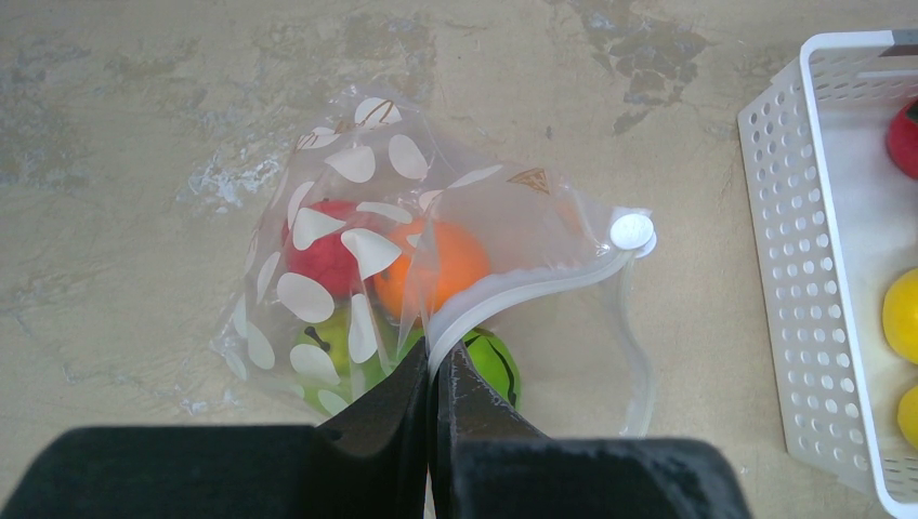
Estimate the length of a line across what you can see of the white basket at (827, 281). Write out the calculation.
Physical size ≈ 28.4 cm
Opposite edges: (828, 34), (828, 470)
Apparent size = 470 − 34 = 436 px
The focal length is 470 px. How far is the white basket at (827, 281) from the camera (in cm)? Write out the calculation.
Depth = focal length × physical size / apparent size = 470 × 28.4 / 436 = 30.6 cm
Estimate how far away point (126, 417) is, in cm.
32.4
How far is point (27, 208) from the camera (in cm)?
34.1
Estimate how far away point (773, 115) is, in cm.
32.6
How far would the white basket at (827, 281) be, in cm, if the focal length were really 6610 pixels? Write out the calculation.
Depth = focal length × physical size / apparent size = 6610 × 28.4 / 436 = 430.6 cm
